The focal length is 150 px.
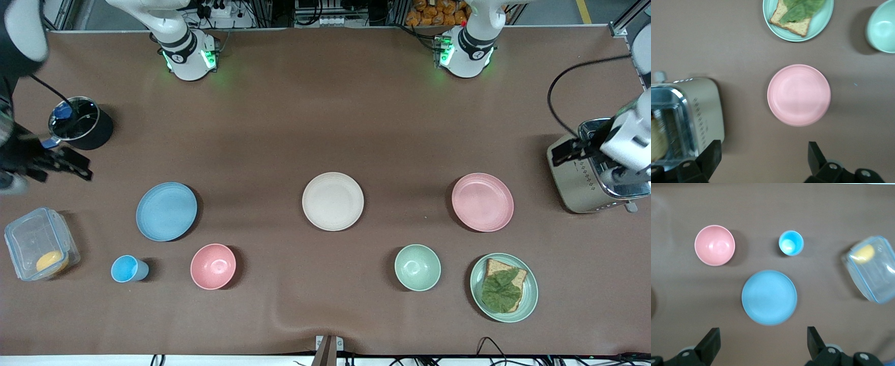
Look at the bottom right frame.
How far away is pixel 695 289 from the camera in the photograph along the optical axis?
0.549 meters

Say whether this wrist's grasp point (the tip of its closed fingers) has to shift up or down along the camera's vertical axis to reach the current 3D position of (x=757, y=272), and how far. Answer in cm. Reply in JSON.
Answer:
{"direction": "up", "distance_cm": 7.1}

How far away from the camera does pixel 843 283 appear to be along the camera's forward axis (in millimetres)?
551

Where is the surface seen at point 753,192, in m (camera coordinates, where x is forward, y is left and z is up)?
(0.531, 0.075, 0.298)

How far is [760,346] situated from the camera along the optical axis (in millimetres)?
559

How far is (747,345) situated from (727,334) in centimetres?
8.8

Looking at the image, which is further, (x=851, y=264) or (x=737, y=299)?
(x=737, y=299)

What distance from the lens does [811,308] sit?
0.556 meters

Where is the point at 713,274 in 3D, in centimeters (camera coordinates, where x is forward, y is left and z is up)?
(54.6, 22.4, 0.3)

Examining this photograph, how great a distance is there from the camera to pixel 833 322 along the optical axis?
0.558 metres

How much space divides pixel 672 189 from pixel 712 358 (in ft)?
2.079

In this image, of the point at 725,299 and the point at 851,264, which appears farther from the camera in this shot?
the point at 725,299

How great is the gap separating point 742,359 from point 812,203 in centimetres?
64.1

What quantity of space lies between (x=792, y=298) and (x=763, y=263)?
0.559 feet

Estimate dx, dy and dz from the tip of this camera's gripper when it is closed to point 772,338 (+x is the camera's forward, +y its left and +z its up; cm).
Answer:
(39.5, -0.5, -18.2)

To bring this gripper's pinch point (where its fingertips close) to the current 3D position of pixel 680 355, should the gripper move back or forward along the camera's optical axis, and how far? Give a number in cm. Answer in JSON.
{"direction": "back", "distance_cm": 6.3}

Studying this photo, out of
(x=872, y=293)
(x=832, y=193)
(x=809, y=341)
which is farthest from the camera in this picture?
(x=832, y=193)

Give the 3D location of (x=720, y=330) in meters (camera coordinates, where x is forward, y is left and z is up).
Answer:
(0.555, 0.202, -0.208)

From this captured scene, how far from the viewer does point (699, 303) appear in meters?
0.551

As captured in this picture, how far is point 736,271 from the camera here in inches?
21.49

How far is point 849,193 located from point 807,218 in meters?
0.180

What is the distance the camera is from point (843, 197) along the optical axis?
21.02 inches

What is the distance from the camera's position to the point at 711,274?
0.546 metres

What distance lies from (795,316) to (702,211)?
0.517 m

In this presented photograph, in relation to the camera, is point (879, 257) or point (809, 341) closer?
point (809, 341)

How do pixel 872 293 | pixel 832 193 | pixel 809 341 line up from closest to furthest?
pixel 809 341
pixel 872 293
pixel 832 193

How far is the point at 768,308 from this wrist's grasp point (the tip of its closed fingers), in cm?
39.4
